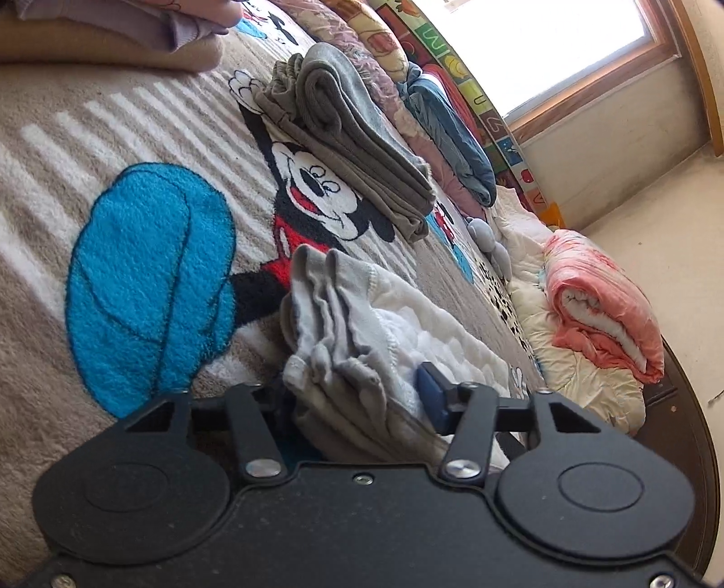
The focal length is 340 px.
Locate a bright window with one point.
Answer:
(543, 45)

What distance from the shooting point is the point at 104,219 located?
102 millimetres

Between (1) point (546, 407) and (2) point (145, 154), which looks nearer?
(1) point (546, 407)

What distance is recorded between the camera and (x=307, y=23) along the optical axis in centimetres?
78.3

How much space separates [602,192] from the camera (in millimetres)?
1612

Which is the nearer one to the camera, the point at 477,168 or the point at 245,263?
the point at 245,263

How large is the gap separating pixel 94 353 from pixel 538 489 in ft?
0.401

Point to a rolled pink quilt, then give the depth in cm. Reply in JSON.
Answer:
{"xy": [602, 308], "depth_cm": 87.4}

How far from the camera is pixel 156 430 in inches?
2.92

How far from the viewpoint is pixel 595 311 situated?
0.888 m

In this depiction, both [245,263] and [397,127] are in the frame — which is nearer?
[245,263]

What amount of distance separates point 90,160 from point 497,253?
44.95 inches

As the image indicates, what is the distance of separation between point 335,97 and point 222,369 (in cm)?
27.1

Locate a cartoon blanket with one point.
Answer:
[91, 136]

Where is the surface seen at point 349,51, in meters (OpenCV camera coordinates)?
(-0.045, -0.752, 0.865)

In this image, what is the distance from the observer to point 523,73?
1359mm

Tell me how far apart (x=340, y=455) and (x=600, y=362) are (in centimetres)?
106.6

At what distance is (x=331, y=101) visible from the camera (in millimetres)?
288

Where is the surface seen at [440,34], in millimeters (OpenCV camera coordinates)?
(340, -1135, 1141)

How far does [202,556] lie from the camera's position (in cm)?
3.5
